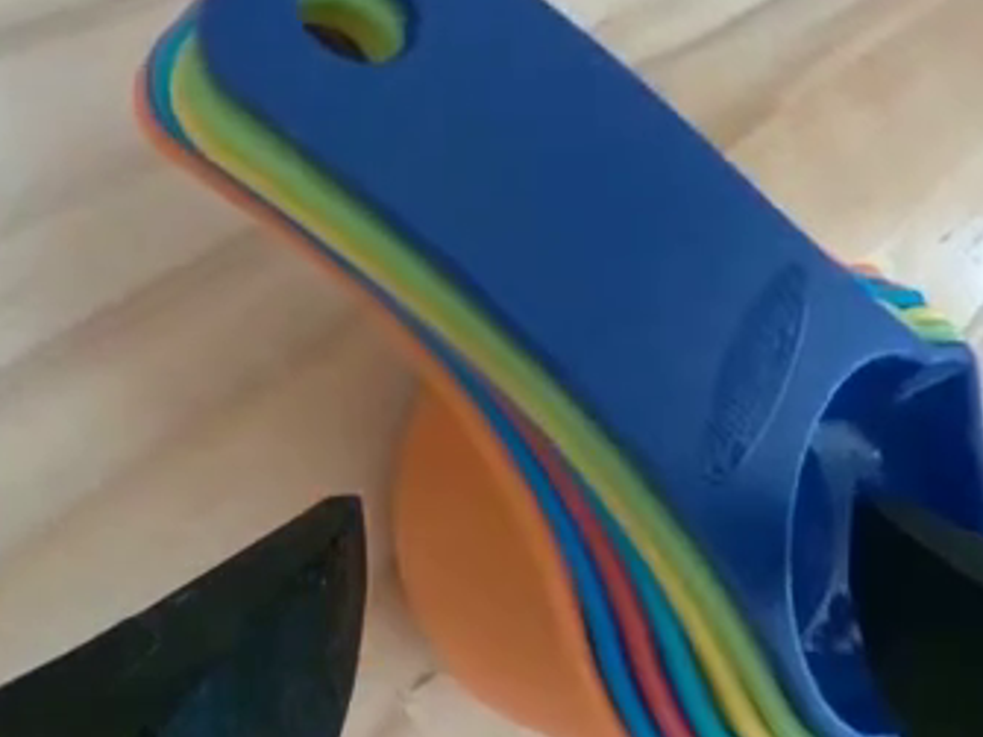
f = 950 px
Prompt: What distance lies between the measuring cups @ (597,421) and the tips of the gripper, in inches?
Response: approx 0.8 in

